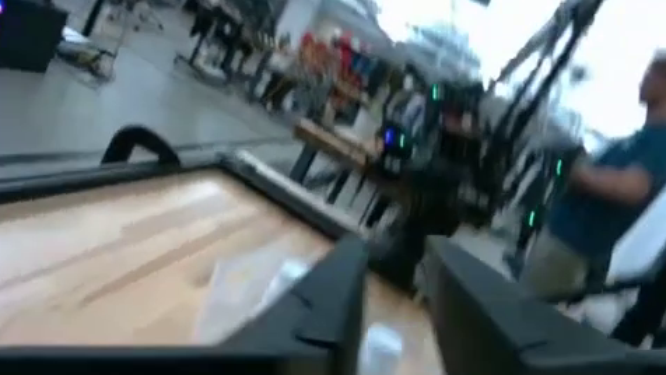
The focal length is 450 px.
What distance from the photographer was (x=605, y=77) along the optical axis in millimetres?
3194

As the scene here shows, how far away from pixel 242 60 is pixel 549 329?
539.6 centimetres

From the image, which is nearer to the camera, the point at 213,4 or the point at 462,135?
the point at 462,135

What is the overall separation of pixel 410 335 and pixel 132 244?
378mm

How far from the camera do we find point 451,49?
4508 millimetres

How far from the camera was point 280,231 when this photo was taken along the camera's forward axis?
73.2 cm

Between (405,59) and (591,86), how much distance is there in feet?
6.363

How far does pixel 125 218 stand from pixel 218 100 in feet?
16.649

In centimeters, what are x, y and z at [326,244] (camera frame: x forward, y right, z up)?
(78.1, -1.0, -9.7)

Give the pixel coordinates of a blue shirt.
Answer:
(600, 220)

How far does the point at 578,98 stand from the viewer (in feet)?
10.678

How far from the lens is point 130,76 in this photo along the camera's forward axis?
14.893 ft

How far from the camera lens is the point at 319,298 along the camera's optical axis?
7.2 centimetres

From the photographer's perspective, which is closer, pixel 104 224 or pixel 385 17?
pixel 104 224

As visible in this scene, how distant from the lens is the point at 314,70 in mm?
4922

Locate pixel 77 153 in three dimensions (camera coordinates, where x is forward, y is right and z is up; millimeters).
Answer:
(2597, -1422, 192)

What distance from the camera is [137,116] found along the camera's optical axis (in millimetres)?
3614
